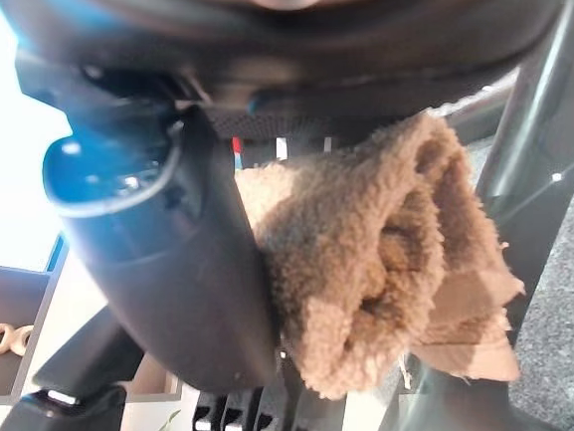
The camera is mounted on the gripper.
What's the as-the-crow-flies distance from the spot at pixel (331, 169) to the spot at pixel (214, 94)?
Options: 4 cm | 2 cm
4 cm
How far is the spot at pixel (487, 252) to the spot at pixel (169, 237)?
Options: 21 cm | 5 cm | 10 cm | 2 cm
10 cm
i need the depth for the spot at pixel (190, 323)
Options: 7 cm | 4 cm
7 cm
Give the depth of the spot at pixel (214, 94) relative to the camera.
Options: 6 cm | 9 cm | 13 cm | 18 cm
6 cm
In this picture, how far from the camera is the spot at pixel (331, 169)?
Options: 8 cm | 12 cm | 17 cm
8 cm
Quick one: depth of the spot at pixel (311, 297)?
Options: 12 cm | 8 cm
8 cm
